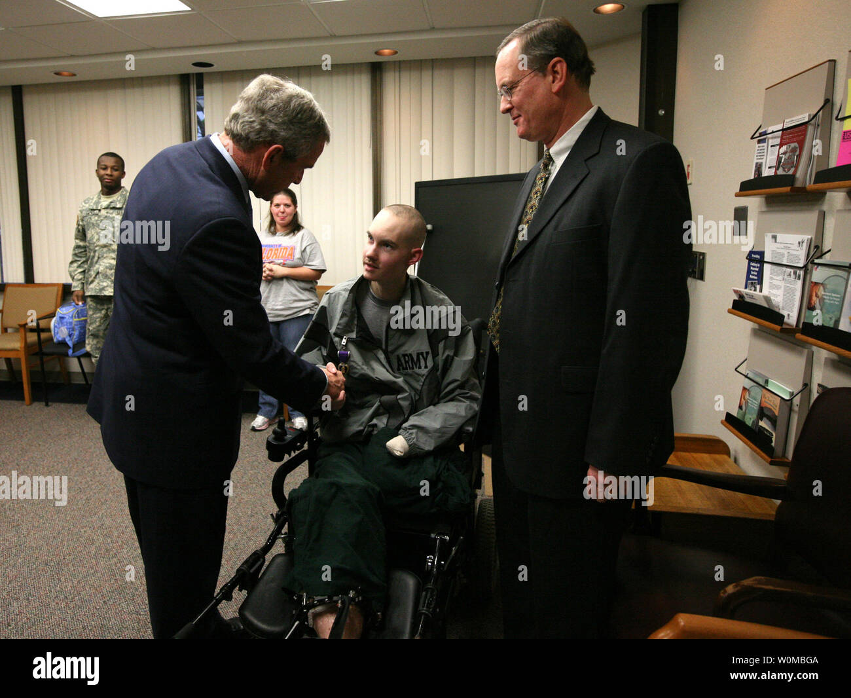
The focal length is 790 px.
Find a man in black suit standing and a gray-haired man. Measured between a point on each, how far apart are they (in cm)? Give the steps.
Man in black suit standing: pixel (578, 334), depth ≈ 175.4 cm
Gray-haired man: pixel (199, 339), depth ≈ 186.0 cm
Difference in the image plane ≈ 87.4 cm
Depth difference = 186.0 − 175.4 = 10.6 cm
Distance = √(difference in the image plane² + depth difference²) = √(87.4² + 10.6²) = 88.0 cm
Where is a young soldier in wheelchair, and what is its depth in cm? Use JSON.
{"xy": [380, 422], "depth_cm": 236.0}
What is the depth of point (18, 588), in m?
2.78
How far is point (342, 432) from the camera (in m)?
2.33
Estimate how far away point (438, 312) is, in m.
2.50
